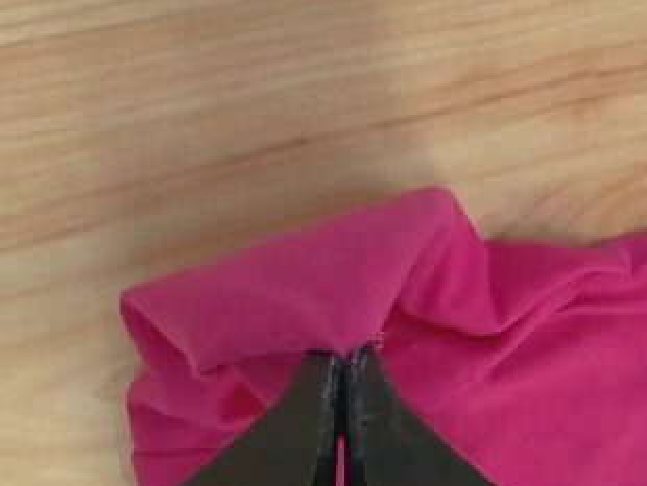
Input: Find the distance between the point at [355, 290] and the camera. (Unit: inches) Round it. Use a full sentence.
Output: From the viewpoint of this photo, the point at [355, 290] is 7 in away.
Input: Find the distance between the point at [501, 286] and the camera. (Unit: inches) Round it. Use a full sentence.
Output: From the viewpoint of this photo, the point at [501, 286] is 9 in away.
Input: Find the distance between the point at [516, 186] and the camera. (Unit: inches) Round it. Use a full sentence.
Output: From the viewpoint of this photo, the point at [516, 186] is 10 in away.
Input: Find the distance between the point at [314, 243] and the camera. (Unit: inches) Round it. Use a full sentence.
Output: From the viewpoint of this photo, the point at [314, 243] is 8 in away.
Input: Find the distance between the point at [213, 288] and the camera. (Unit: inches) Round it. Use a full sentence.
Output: From the viewpoint of this photo, the point at [213, 288] is 7 in away.
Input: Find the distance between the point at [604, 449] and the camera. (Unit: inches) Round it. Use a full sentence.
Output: From the viewpoint of this photo, the point at [604, 449] is 10 in away.
